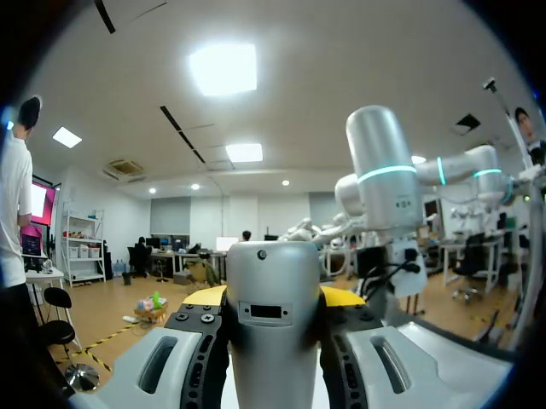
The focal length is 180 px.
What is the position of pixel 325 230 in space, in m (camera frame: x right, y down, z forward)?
(0.400, 0.163, 1.464)

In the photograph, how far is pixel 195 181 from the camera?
13.161 feet

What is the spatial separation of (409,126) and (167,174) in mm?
4870

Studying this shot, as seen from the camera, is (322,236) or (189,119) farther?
(189,119)

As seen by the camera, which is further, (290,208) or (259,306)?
(290,208)

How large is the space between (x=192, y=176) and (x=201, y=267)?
200.3 centimetres

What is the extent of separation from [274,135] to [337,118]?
0.997 m

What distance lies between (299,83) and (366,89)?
0.784m

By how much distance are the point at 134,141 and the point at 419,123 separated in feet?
14.792

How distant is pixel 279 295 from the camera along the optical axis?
71 mm

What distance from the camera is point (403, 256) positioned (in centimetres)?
18.2

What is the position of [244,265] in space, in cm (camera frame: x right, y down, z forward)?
(-1.5, 2.4, 7.6)

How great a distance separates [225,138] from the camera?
2.578m

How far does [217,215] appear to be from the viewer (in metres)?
4.671

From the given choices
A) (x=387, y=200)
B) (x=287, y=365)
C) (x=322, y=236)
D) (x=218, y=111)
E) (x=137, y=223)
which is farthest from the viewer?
(x=137, y=223)

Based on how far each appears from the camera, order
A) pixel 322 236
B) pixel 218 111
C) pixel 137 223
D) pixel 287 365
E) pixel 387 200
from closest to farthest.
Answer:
1. pixel 287 365
2. pixel 387 200
3. pixel 322 236
4. pixel 218 111
5. pixel 137 223

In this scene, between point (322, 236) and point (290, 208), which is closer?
point (322, 236)

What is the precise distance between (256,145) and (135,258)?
4546mm

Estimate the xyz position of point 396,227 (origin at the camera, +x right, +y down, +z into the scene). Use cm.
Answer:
(15.3, 2.2, 19.6)

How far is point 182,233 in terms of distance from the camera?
14.810ft

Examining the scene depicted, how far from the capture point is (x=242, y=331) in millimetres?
70

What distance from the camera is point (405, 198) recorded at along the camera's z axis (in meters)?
0.187

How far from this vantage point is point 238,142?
2743 mm
